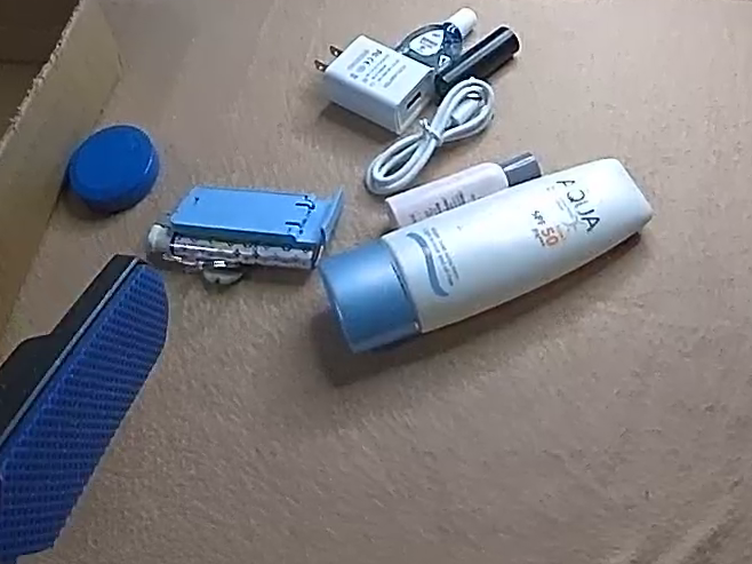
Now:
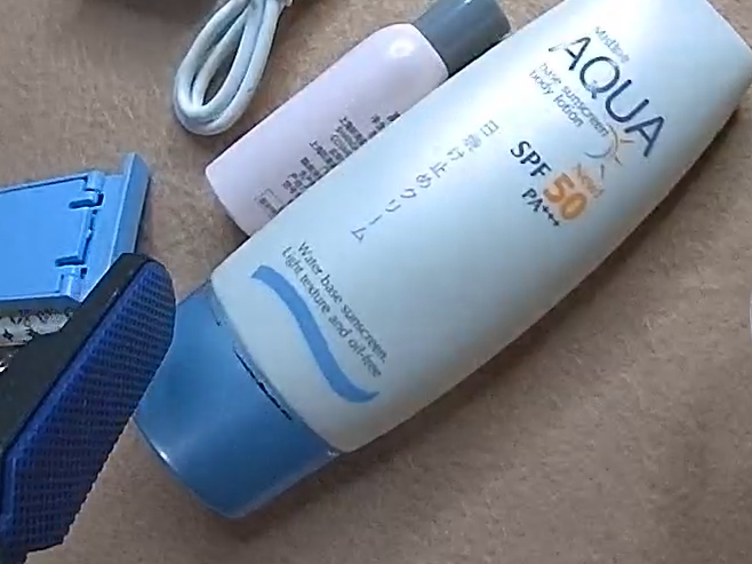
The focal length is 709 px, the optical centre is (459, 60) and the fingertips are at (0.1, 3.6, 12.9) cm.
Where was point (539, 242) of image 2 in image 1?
[535, 253]
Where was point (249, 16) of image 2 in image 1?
[421, 144]
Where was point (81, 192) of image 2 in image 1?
[303, 200]
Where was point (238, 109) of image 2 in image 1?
[404, 181]
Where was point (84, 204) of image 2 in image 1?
[304, 205]
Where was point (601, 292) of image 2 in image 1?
[557, 298]
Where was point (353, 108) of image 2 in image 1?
[463, 189]
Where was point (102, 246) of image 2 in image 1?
[313, 225]
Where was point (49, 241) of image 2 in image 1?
[281, 214]
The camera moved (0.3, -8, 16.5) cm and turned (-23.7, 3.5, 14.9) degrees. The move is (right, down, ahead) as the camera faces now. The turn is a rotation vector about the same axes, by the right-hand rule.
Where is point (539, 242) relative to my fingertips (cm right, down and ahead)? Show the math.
Match in image 1: (535, 253)
Lens distortion: small
With the camera's turn undone = (535, 253) rotated by (23.7, -3.5, -14.9) degrees = (498, -62)
Disparity in y = -62 - 242 = -304 px
Pixels from centre = -62 - 60 = -122 px
Depth = (focal length * move down - pixels from centre * move ahead) / disparity = (709 * (-8) - (-122) * 16.5) / (-304) = (-5672 - (-2013)) / (-304) = -3659 / (-304) = 12.0 cm
Right of the camera = (x - centre x) * depth / focal length = (539 - 459) * 12.0 / 709 = 1.4 cm
Down from the camera = (y - centre y) * depth / focal length = (242 - 60) * 12.0 / 709 = 3.1 cm
Offset = (right, down, depth) - fingertips = (1.4, 3.1, 12.0) - (0.1, 3.6, 12.9) = (1.3, -0.5, -0.9) cm
If I closed now, would that point be between the fingertips? yes
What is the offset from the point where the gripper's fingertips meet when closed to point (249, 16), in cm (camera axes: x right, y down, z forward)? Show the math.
Match in image 1: (421, 144)
Lens distortion: small
With the camera's turn undone = (421, 144) rotated by (23.7, -3.5, -14.9) degrees = (360, -139)
Disparity in y = -139 - 16 = -155 px
Pixels from centre = -139 - 60 = -199 px
Depth = (focal length * move down - pixels from centre * move ahead) / disparity = (709 * (-8) - (-199) * 16.5) / (-155) = (-5672 - (-3283.5)) / (-155) = -2388.5 / (-155) = 15.4 cm
Right of the camera = (x - centre x) * depth / focal length = (249 - 459) * 15.4 / 709 = -4.6 cm
Down from the camera = (y - centre y) * depth / focal length = (16 - 60) * 15.4 / 709 = -1.0 cm
Offset = (right, down, depth) - fingertips = (-4.6, -1.0, 15.4) - (0.1, 3.6, 12.9) = (-4.7, -4.6, 2.5) cm
If I closed now, would that point be between the fingertips? no
